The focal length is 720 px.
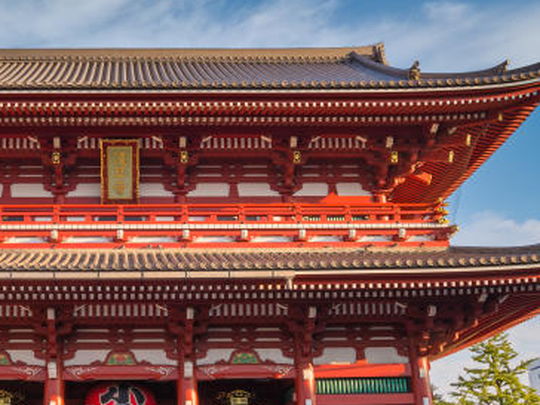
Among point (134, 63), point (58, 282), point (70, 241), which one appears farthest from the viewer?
point (134, 63)

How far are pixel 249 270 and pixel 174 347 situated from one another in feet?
11.6

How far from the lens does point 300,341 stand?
17559mm

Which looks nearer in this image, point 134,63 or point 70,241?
point 70,241

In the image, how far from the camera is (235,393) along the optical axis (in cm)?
1709

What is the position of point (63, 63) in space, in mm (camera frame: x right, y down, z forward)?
(-7374, -5008, 24769)

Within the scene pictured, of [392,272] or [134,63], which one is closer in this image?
[392,272]

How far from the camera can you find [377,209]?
62.8 ft

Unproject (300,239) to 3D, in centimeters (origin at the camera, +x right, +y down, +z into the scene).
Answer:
(67, 92, 1821)

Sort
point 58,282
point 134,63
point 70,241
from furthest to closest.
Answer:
point 134,63 > point 70,241 > point 58,282

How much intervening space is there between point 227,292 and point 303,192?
4746 mm

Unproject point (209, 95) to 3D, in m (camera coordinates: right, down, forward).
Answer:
(-1.51, -2.61, 17.60)

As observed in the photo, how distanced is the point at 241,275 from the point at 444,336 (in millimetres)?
5983

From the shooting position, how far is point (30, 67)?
78.6 ft

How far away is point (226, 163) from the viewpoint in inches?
767

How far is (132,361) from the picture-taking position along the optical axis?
17.1 m

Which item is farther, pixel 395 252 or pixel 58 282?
pixel 395 252

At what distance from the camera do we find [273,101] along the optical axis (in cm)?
1788

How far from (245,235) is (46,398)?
245 inches

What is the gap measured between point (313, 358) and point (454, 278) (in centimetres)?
383

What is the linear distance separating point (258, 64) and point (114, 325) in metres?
12.5

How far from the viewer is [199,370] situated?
17.3m

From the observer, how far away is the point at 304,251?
17681 millimetres
